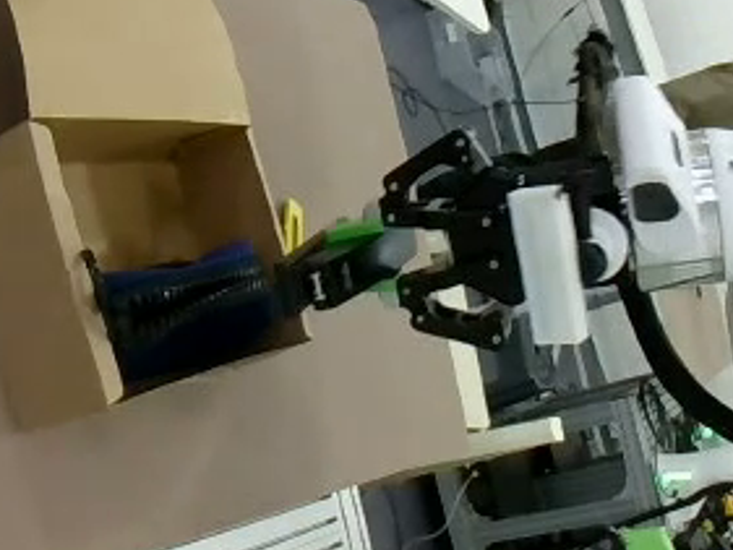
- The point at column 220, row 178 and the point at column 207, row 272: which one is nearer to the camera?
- The point at column 207, row 272
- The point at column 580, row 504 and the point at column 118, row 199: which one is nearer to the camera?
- The point at column 118, row 199
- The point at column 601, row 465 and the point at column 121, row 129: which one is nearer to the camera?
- The point at column 121, row 129
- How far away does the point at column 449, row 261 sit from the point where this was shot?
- 567 mm
